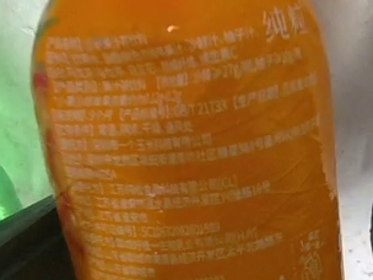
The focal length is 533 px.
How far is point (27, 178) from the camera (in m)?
0.19
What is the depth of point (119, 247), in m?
0.10
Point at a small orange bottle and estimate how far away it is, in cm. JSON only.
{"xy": [187, 151], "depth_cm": 9.2}
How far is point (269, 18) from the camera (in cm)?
9.4
